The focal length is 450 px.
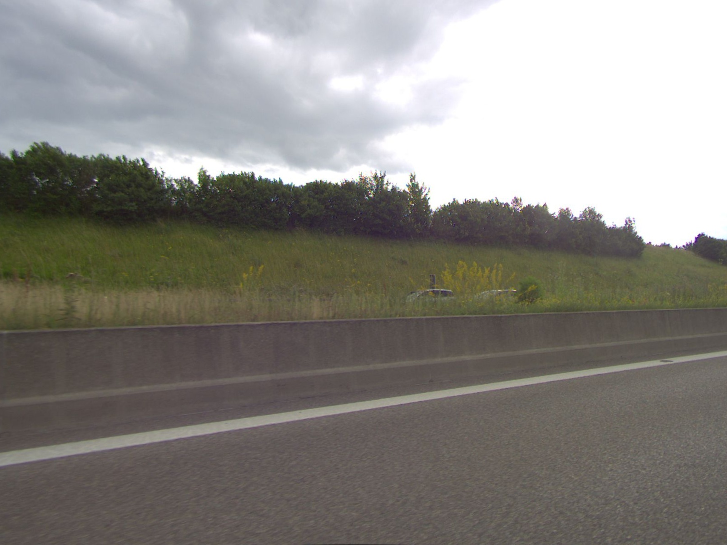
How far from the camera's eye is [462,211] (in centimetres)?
5444

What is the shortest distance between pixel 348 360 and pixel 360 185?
1750 inches

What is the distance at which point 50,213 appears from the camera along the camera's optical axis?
1337 inches

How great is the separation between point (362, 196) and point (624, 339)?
40.7 metres

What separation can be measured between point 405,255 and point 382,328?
39.7m

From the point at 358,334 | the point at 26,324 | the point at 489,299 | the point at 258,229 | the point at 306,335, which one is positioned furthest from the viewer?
the point at 258,229

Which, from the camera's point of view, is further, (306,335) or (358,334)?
(358,334)

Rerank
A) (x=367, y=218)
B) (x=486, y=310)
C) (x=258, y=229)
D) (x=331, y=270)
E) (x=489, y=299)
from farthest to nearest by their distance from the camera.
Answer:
(x=367, y=218) → (x=258, y=229) → (x=331, y=270) → (x=489, y=299) → (x=486, y=310)

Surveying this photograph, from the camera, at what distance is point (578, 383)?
22.0 feet

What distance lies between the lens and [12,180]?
32.0m

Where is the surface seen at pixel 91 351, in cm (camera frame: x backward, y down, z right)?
(-452, 77, -278)

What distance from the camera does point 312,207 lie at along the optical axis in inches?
1731

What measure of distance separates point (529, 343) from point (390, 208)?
4106 centimetres

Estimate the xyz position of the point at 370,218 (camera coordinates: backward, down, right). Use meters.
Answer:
(-48.32, -5.63, 0.73)

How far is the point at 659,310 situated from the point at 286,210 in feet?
125

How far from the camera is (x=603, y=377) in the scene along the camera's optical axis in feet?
23.0

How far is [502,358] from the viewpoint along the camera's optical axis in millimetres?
7435

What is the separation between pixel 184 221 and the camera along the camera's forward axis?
38695 mm

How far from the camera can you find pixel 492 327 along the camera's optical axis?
24.5 ft

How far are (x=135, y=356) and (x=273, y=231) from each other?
126 ft

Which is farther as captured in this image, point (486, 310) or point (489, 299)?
point (489, 299)

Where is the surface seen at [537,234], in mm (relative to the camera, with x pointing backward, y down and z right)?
(-62080, -5030, 23973)

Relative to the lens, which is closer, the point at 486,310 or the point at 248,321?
the point at 248,321
